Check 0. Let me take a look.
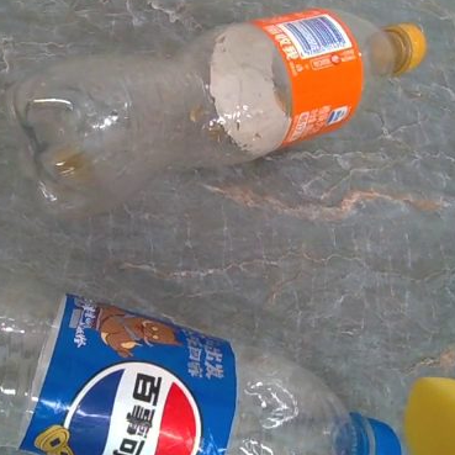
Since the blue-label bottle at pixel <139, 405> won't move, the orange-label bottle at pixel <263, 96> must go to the left in the image to meet it.
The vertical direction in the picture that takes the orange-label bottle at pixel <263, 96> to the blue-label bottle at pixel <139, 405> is down.
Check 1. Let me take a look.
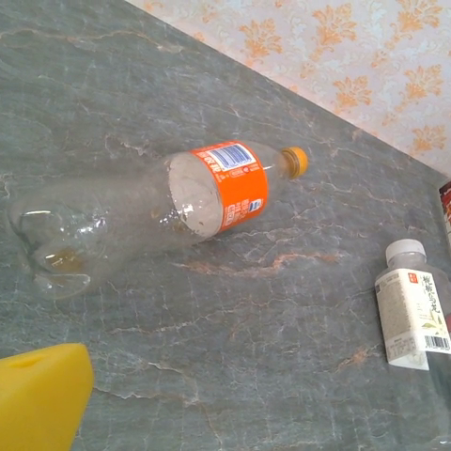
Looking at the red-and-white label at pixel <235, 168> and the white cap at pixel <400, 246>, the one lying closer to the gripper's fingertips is the red-and-white label.
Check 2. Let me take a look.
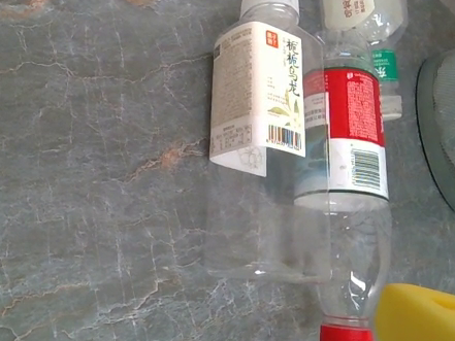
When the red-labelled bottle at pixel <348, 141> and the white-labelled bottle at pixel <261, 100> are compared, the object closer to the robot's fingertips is the white-labelled bottle.
